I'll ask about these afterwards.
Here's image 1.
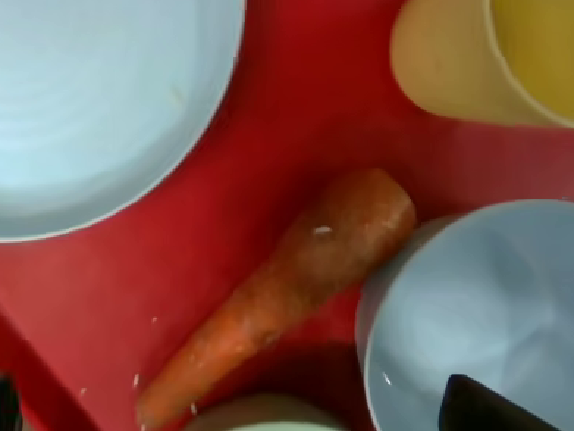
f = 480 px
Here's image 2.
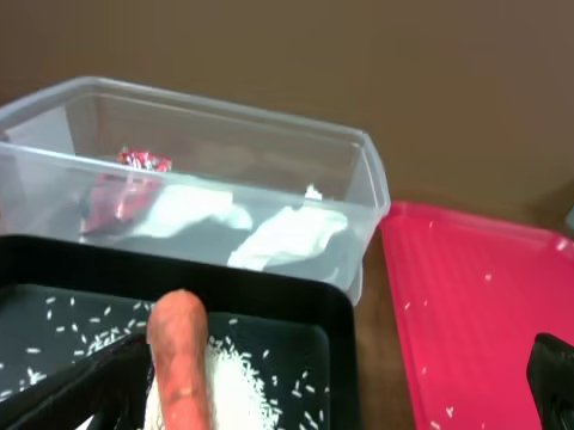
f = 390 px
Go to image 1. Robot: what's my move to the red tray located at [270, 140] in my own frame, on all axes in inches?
Expressed in the hand's own frame, the displacement to the red tray located at [270, 140] is 0.6 in to the right, 0.7 in up and 5.0 in forward.
